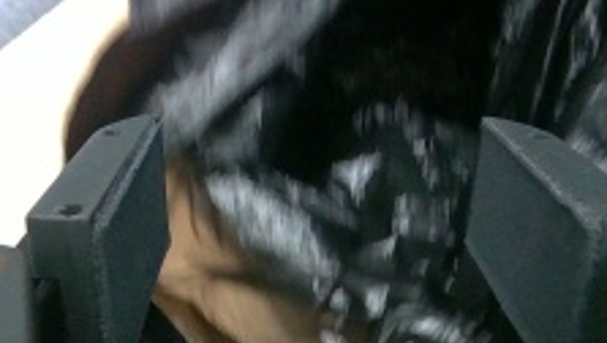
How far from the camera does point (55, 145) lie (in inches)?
16.79

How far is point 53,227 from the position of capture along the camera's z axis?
0.08 m

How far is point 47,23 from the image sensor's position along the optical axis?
481mm

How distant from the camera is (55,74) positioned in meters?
0.46

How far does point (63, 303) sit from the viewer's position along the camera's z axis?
0.08 metres

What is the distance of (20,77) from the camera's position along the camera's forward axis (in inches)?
17.92

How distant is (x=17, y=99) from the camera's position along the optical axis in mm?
445

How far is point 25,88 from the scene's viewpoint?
451mm

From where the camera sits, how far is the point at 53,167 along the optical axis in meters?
0.42
